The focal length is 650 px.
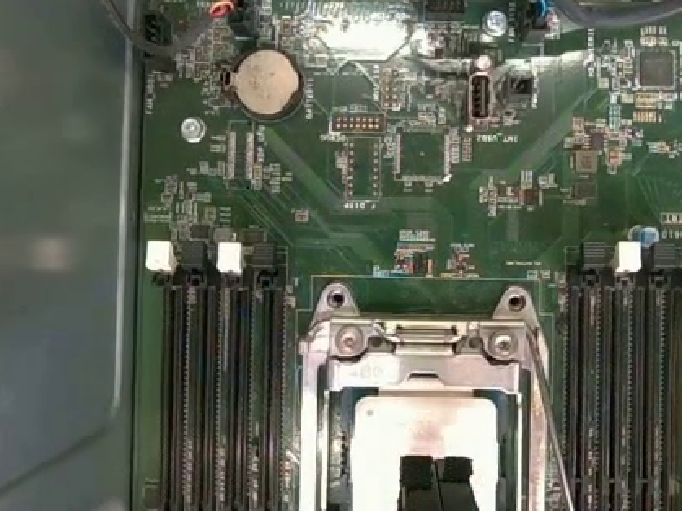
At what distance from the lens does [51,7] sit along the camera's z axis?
160mm

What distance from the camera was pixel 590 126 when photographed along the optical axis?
0.643 ft

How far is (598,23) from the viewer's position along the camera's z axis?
7.21 inches

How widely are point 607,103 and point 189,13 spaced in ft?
0.45

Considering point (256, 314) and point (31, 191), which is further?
point (256, 314)

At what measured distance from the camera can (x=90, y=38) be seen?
18.0cm

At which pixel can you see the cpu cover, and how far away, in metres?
(422, 344), 0.195 metres

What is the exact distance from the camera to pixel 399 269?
0.20m

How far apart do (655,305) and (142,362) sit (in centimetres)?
15.9

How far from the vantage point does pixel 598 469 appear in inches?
7.61

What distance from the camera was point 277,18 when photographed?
0.674 feet

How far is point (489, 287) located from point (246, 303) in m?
0.07

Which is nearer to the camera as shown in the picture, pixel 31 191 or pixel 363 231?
pixel 31 191

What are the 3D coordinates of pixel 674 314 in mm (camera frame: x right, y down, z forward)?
(101, 18, 188)

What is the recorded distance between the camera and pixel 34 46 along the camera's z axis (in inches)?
6.06

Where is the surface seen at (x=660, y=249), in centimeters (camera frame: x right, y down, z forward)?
(9.1, -0.2, 17.6)

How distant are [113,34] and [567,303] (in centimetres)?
15.8

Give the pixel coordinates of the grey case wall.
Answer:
[0, 243]

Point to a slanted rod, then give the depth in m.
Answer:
(554, 440), 0.195 m
